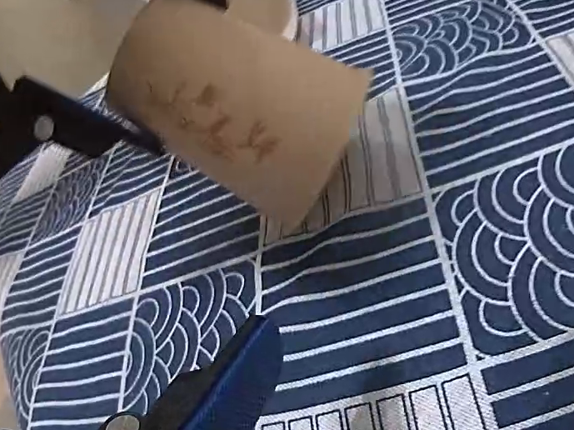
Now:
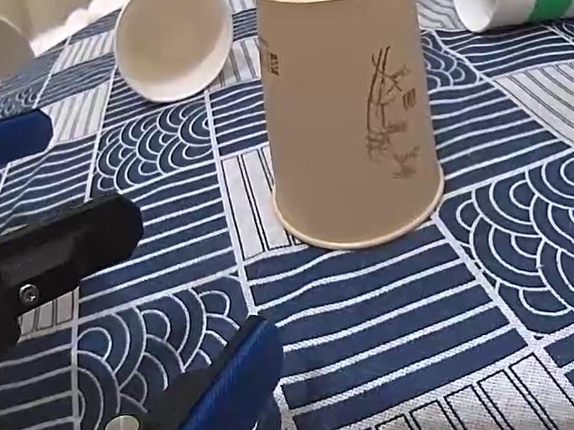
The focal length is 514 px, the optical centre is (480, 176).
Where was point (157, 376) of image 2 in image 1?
[181, 345]
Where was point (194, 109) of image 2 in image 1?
hidden
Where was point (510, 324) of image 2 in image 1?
[459, 338]
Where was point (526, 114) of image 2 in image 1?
[567, 84]
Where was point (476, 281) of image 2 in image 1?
[445, 285]
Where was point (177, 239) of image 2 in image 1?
[222, 221]
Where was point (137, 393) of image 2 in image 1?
[166, 358]
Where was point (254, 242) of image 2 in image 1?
[275, 228]
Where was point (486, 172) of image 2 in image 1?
[500, 156]
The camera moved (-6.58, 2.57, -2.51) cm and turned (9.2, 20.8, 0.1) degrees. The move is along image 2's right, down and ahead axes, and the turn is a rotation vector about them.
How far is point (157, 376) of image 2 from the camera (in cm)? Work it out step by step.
Same point in image 1: (181, 345)
Lens distortion: too large to triangulate
Depth by eye ≈ 12.9 cm
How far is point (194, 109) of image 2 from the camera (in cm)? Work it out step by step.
Same point in image 1: hidden, so can't triangulate
Depth by eye ≈ 25.6 cm
